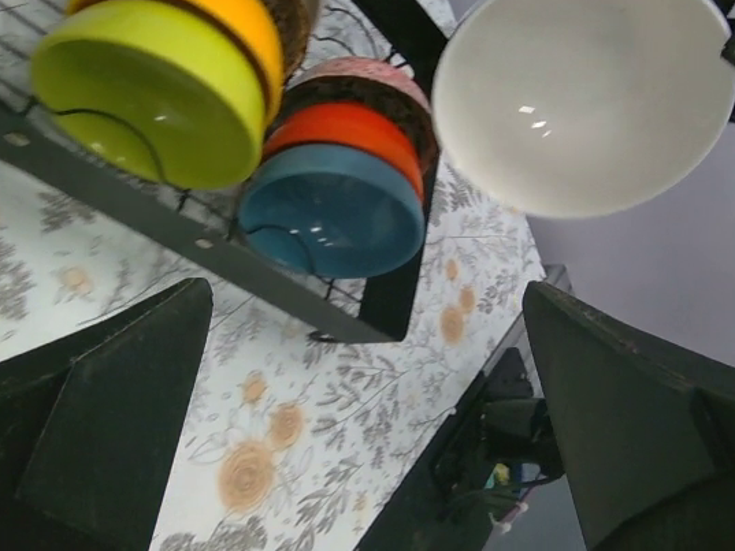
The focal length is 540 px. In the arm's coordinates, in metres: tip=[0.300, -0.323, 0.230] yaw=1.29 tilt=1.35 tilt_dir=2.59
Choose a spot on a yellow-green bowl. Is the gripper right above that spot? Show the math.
Yellow-green bowl: at (137, 75)
Spot straight below the gripper: (69, 347)
Error right in the picture ≈ -0.017 m (as if seen from straight overhead; perspective puts the point's pixel right of the landing spot)
Error up in the picture ≈ 0.126 m
Picture right, in the arm's axes = (cos(yaw), sin(yaw)) = (cos(1.29), sin(1.29)) = (0.277, 0.961)
Picture up, in the arm's axes = (-sin(yaw), cos(yaw)) = (-0.961, 0.277)
Move = error right × picture right + error up × picture up = -0.017 × (0.277, 0.961) + 0.126 × (-0.961, 0.277) = (-0.126, 0.019) m
New position = tip + move = (0.300, -0.323) + (-0.126, 0.019) = (0.174, -0.304) m
Distance to move = √((-0.126)² + 0.019²) = 0.127 m
Lined up (within 0.02 m)? 0.127 ≥ 0.02, so no
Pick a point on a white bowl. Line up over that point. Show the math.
White bowl: at (583, 85)
Spot straight below the gripper: (69, 347)
Error right in the picture ≈ 0.103 m
Error up in the picture ≈ 0.107 m
Picture right, in the arm's axes = (cos(yaw), sin(yaw)) = (cos(1.29), sin(1.29)) = (0.277, 0.961)
Picture up, in the arm's axes = (-sin(yaw), cos(yaw)) = (-0.961, 0.277)
Move = error right × picture right + error up × picture up = 0.103 × (0.277, 0.961) + 0.107 × (-0.961, 0.277) = (-0.074, 0.129) m
New position = tip + move = (0.300, -0.323) + (-0.074, 0.129) = (0.226, -0.194) m
Distance to move = √((-0.074)² + 0.129²) = 0.149 m
Lined up before moving (within 0.02 m)? 0.149 ≥ 0.02, so no
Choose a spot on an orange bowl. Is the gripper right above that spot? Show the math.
Orange bowl: at (344, 123)
Spot straight below the gripper: (69, 347)
Error right in the picture ≈ 0.088 m
Error up in the picture ≈ 0.131 m
Picture right, in the arm's axes = (cos(yaw), sin(yaw)) = (cos(1.29), sin(1.29)) = (0.277, 0.961)
Picture up, in the arm's axes = (-sin(yaw), cos(yaw)) = (-0.961, 0.277)
Move = error right × picture right + error up × picture up = 0.088 × (0.277, 0.961) + 0.131 × (-0.961, 0.277) = (-0.102, 0.121) m
New position = tip + move = (0.300, -0.323) + (-0.102, 0.121) = (0.198, -0.202) m
Distance to move = √((-0.102)² + 0.121²) = 0.158 m
Lined up (within 0.02 m)? 0.158 ≥ 0.02, so no
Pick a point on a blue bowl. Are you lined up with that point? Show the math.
Blue bowl: at (325, 209)
Spot straight below the gripper: (69, 347)
Error right in the picture ≈ 0.122 m
Error up in the picture ≈ 0.099 m
Picture right, in the arm's axes = (cos(yaw), sin(yaw)) = (cos(1.29), sin(1.29)) = (0.277, 0.961)
Picture up, in the arm's axes = (-sin(yaw), cos(yaw)) = (-0.961, 0.277)
Move = error right × picture right + error up × picture up = 0.122 × (0.277, 0.961) + 0.099 × (-0.961, 0.277) = (-0.061, 0.145) m
New position = tip + move = (0.300, -0.323) + (-0.061, 0.145) = (0.239, -0.178) m
Distance to move = √((-0.061)² + 0.145²) = 0.157 m
Lined up (within 0.02 m)? 0.157 ≥ 0.02, so no
